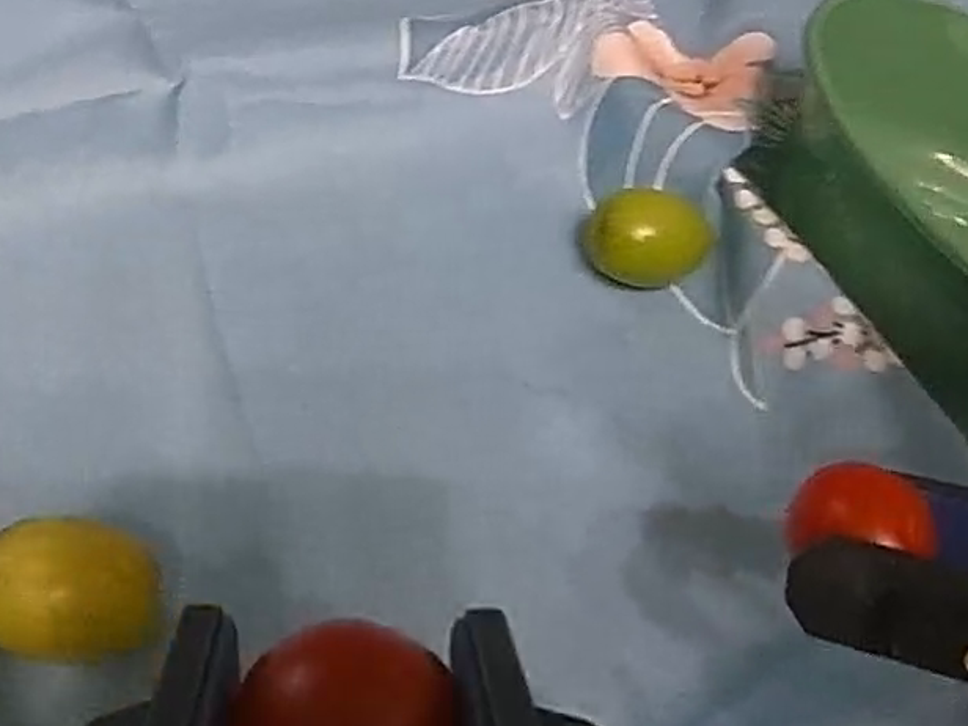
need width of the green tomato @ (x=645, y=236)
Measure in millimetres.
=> 32
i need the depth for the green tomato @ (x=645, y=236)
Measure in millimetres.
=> 296
